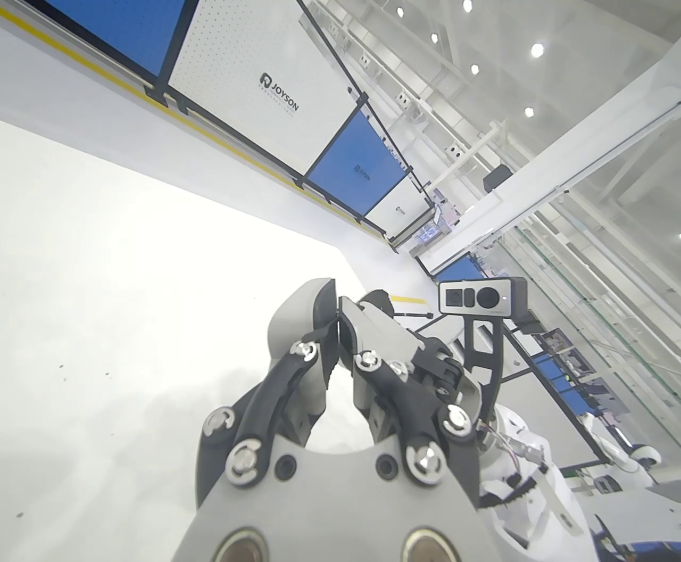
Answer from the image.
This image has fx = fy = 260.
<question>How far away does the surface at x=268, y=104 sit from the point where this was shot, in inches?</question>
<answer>Roughly 64.4 inches.</answer>
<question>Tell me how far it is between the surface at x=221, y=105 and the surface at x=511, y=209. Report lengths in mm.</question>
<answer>Roughly 2844 millimetres.</answer>
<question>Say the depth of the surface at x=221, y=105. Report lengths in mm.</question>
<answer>Roughly 1560 millimetres.</answer>
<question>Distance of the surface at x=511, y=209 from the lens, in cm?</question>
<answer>Roughly 258.1 centimetres.</answer>
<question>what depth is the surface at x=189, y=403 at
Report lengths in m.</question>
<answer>Roughly 0.239 metres.</answer>
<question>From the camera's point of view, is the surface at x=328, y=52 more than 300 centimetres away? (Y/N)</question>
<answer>N.</answer>
